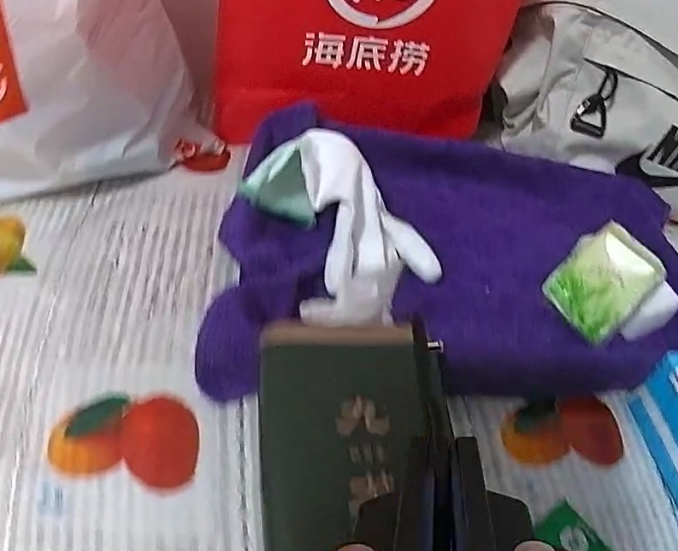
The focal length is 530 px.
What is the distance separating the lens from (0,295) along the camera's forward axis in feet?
0.943

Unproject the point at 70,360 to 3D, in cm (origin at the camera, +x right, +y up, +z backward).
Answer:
(-15.3, -4.4, -26.6)

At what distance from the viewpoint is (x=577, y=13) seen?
1.217 ft

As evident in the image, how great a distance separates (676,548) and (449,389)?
169mm

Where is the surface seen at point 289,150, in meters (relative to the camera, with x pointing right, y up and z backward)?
(-0.031, 0.074, -0.309)

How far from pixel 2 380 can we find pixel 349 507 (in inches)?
8.34

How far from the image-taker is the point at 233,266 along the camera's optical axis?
1.080ft

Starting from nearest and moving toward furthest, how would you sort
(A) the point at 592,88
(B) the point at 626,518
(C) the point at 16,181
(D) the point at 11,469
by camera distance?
(D) the point at 11,469 → (B) the point at 626,518 → (C) the point at 16,181 → (A) the point at 592,88

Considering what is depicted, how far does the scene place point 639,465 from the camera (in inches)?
10.41

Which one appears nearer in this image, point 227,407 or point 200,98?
point 227,407

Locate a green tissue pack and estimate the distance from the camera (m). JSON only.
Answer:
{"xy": [605, 282], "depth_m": 0.307}

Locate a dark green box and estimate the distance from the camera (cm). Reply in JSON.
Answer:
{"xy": [336, 453], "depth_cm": 18.8}

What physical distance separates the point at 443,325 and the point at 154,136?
0.800ft

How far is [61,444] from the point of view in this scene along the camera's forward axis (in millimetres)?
233

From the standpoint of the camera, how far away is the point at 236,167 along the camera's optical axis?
40.1 centimetres

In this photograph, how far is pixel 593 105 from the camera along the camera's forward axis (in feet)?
1.308

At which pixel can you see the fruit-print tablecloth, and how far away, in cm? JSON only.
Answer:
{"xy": [20, 410], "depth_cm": 24.1}

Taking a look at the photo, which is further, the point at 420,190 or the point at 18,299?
the point at 420,190

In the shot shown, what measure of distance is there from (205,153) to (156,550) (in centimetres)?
30.1

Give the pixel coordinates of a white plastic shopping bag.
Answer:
(20, 8)

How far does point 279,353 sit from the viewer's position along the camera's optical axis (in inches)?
8.57

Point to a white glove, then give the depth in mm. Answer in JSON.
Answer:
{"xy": [362, 231], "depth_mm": 312}
